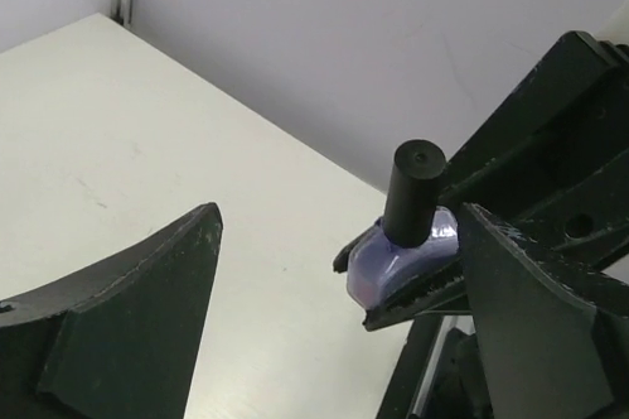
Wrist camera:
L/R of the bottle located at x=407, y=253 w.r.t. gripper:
right
